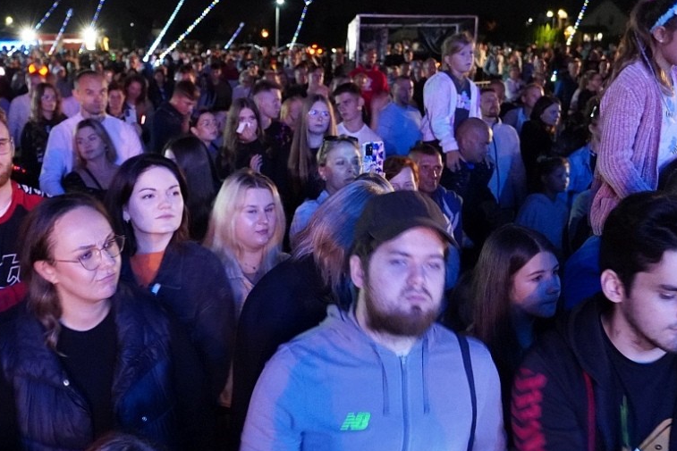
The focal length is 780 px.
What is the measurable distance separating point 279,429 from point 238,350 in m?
0.91

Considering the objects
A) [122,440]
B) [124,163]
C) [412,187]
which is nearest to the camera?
[122,440]

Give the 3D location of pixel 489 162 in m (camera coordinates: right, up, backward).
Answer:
(1.29, 0.54, -6.95)

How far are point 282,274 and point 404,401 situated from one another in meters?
1.05

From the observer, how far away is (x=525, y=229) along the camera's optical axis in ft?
11.1

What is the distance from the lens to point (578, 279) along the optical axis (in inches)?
131

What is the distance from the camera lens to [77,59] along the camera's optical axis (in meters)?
25.4

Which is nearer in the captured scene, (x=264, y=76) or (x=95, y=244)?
(x=95, y=244)

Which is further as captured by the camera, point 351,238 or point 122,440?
point 351,238

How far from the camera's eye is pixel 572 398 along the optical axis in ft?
7.25

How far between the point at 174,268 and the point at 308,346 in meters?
1.38

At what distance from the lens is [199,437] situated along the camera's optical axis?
2.77 metres

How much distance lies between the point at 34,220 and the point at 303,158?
3.74 m

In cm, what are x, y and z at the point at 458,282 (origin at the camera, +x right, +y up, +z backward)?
(57, -28, -382)

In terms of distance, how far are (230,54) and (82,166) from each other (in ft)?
63.5

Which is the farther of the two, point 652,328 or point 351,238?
point 351,238

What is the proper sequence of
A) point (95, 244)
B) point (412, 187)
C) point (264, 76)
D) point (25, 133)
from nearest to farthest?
point (95, 244)
point (412, 187)
point (25, 133)
point (264, 76)

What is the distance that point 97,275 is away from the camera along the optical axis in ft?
8.41

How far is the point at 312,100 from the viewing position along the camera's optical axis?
637 centimetres

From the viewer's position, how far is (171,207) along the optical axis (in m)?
3.50

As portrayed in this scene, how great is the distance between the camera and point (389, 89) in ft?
38.9

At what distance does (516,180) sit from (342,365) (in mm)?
5510

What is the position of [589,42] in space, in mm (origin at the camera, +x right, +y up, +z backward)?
(8024, 5880, -26584)
